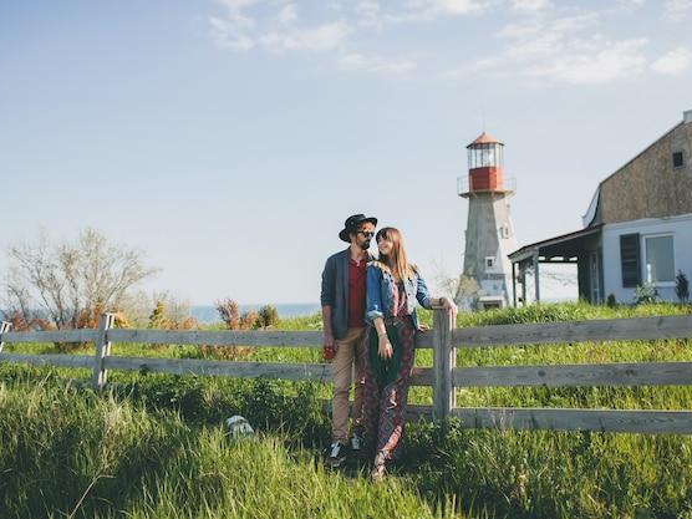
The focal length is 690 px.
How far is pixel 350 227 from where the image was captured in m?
5.87

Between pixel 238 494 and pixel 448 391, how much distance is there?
86.5 inches

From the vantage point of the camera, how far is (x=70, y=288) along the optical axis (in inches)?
1020

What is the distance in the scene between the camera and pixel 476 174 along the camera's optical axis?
3719 centimetres

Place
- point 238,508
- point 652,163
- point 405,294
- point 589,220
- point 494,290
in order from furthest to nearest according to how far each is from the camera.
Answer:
point 494,290 → point 589,220 → point 652,163 → point 405,294 → point 238,508

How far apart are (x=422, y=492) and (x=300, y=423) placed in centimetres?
196

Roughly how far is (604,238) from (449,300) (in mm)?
15467

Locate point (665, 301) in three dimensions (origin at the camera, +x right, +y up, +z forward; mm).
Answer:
(7927, -1052, 17018)

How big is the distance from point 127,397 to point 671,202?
15461mm

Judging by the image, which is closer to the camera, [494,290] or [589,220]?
[589,220]

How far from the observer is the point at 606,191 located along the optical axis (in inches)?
788

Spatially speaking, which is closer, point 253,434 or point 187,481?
point 187,481

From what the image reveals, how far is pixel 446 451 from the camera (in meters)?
5.55

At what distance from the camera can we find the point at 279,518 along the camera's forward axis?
4181mm

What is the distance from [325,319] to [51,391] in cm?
386

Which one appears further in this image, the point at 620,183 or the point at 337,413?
the point at 620,183

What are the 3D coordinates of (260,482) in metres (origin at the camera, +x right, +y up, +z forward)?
(-0.59, -1.53, 4.72)

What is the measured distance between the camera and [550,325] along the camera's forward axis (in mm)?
5619

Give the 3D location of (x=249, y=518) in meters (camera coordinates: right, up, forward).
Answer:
(-0.60, -1.62, 4.29)

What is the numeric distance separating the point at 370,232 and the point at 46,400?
415 centimetres

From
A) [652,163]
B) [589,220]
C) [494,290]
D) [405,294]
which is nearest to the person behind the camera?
[405,294]

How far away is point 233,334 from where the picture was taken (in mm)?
7551

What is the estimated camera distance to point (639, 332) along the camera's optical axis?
5179 millimetres
